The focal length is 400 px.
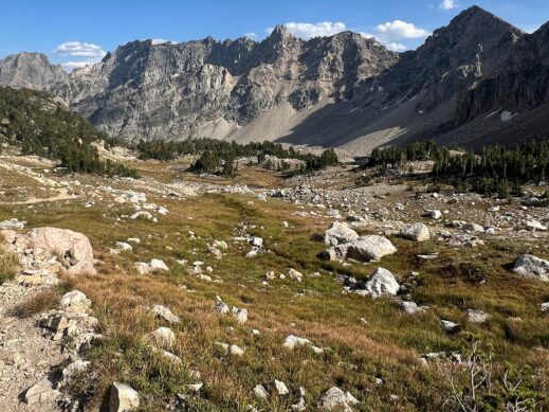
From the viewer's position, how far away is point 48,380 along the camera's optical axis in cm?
847

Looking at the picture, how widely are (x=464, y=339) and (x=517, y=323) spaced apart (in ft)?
10.6

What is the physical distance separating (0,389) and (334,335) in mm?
8614

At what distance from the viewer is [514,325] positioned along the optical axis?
1564cm

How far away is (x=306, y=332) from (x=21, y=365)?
25.2ft

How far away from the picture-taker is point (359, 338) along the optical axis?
43.1 ft

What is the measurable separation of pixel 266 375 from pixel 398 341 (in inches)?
240

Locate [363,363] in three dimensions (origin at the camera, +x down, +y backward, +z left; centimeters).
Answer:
(367, -1101, -205)

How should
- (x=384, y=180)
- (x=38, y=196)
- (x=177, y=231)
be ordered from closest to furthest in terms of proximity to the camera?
(x=177, y=231) → (x=38, y=196) → (x=384, y=180)

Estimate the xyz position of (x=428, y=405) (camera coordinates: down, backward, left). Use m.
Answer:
(3.62, -8.82, -2.83)

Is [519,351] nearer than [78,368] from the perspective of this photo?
No

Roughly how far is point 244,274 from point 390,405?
14483mm

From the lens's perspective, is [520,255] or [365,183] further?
[365,183]

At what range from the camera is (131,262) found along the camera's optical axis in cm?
1966

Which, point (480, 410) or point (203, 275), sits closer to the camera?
point (480, 410)

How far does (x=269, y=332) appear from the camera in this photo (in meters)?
12.4

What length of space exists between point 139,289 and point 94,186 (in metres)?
51.4

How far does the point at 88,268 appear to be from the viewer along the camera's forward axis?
16.0 m

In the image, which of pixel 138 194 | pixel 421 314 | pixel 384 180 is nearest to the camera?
pixel 421 314

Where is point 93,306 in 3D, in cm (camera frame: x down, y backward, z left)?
(267, -1147, 515)

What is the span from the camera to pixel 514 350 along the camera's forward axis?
13.1 metres

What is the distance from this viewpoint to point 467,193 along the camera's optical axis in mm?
57687

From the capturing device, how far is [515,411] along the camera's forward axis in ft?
24.5
